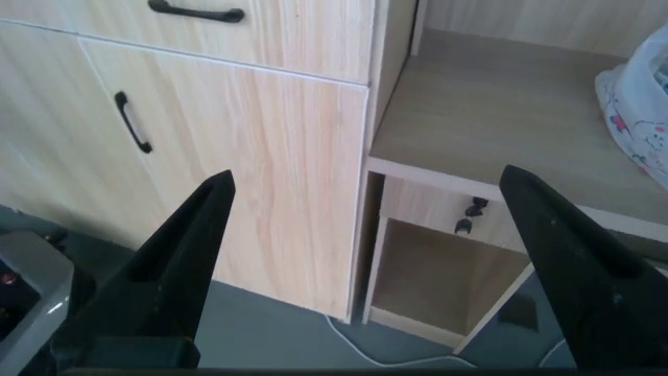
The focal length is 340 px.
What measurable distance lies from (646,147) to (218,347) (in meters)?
1.04

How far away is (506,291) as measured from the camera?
25.74 inches

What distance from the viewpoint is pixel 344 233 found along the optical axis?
64.4 centimetres

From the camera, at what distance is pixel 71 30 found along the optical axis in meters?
0.51

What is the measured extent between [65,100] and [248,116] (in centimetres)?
41.5

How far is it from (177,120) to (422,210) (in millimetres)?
427

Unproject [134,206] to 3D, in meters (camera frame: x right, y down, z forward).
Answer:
(-0.517, 0.023, 0.903)

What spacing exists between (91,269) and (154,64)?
0.99m

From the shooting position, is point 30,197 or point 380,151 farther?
point 30,197

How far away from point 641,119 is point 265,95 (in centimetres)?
50.8

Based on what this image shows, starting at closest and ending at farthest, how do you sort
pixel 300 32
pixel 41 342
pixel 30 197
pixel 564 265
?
1. pixel 564 265
2. pixel 300 32
3. pixel 41 342
4. pixel 30 197

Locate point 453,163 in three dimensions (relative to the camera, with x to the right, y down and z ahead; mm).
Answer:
(170, -47, 479)

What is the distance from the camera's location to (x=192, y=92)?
515mm

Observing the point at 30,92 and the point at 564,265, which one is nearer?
the point at 564,265

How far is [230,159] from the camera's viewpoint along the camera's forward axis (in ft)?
1.97

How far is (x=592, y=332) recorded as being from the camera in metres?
0.08

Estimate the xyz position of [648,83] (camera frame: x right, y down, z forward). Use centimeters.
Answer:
(43.2, -15.7, 46.3)

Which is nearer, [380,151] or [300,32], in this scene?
[300,32]

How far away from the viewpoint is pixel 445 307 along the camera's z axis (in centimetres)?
90.6

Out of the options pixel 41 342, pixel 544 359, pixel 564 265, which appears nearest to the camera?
pixel 564 265

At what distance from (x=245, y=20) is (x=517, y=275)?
0.60 metres

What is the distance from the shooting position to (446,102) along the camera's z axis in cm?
57.1

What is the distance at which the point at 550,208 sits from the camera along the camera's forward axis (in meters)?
0.10
